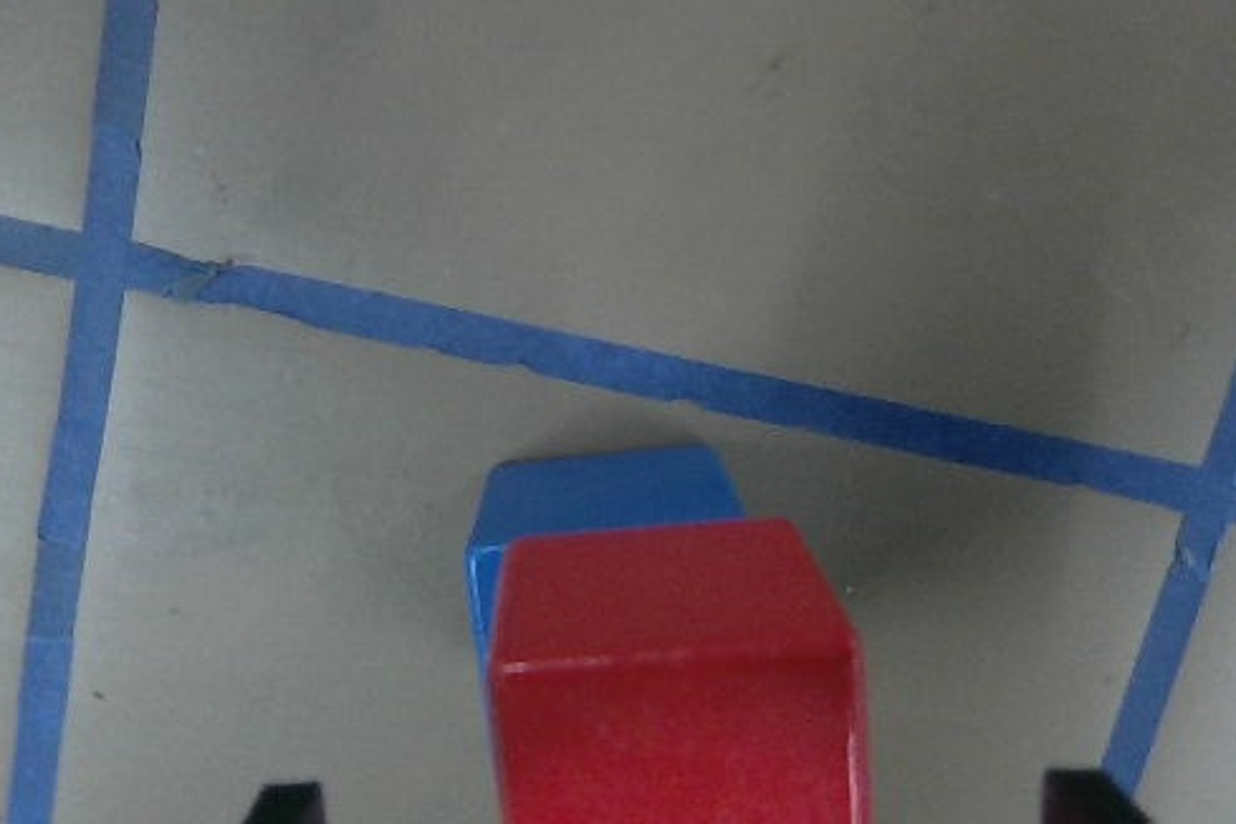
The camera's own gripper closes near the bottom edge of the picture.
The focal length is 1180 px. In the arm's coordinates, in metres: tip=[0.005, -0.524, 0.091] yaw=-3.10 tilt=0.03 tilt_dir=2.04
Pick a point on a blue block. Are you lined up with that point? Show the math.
Blue block: pixel (666, 486)
Going straight down, the gripper lands at: (675, 802)
Gap right in the image ≈ 0.004 m
Gap up in the image ≈ 0.028 m
Image right, in the arm's axes = (cos(yaw), sin(yaw)) = (cos(-3.10), sin(-3.10)) = (-0.999, -0.042)
Image up, in the arm's axes = (-sin(yaw), cos(yaw)) = (0.042, -0.999)
Move = gap right × image right + gap up × image up = 0.004 × (-0.999, -0.042) + 0.028 × (0.042, -0.999) = (-0.003, -0.028) m
Goal = tip + move = (0.005, -0.524) + (-0.003, -0.028) = (0.002, -0.552) m
Length of the move = √((-0.003)² + (-0.028)²) = 0.028 m
Lined up (within 0.02 m)? 0.028 ≥ 0.02, so no
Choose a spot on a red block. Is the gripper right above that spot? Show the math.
Red block: pixel (676, 671)
Going straight down, the gripper lands at: (675, 802)
Gap right in the image ≈ 0.000 m
Gap up in the image ≈ 0.021 m
Image right, in the arm's axes = (cos(yaw), sin(yaw)) = (cos(-3.10), sin(-3.10)) = (-0.999, -0.042)
Image up, in the arm's axes = (-sin(yaw), cos(yaw)) = (0.042, -0.999)
Move = gap right × image right + gap up × image up = 0.000 × (-0.999, -0.042) + 0.021 × (0.042, -0.999) = (0.001, -0.021) m
Goal = tip + move = (0.005, -0.524) + (0.001, -0.021) = (0.006, -0.545) m
Length of the move = √(0.001² + (-0.021)²) = 0.021 m
Lined up (within 0.02 m)? 0.021 ≥ 0.02, so no
